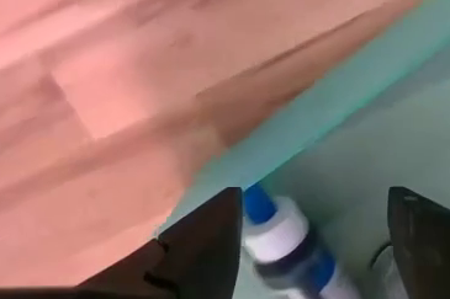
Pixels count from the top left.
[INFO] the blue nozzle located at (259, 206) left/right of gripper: left
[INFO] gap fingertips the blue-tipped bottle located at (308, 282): 3.2 inches
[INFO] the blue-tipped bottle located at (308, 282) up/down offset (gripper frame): down by 2.6 inches
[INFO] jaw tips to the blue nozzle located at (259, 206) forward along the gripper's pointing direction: 2.2 inches
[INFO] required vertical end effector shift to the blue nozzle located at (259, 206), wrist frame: down by 1.3 inches
